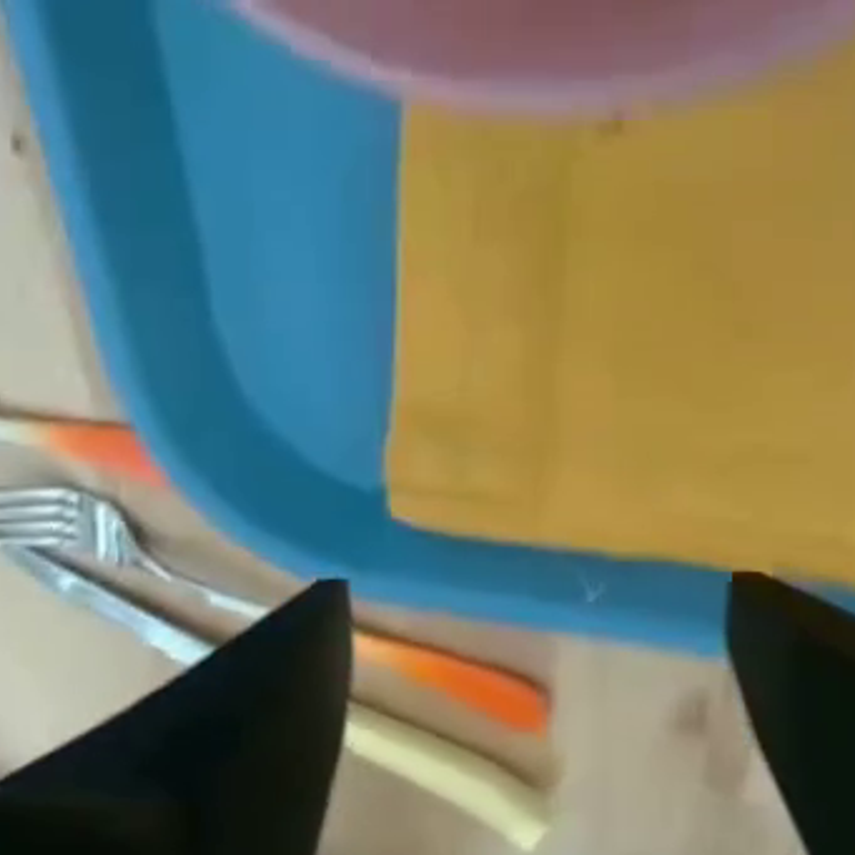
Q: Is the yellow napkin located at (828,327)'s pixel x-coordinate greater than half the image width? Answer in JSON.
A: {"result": "yes"}
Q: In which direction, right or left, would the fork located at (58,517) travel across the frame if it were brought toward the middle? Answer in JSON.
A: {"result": "right"}
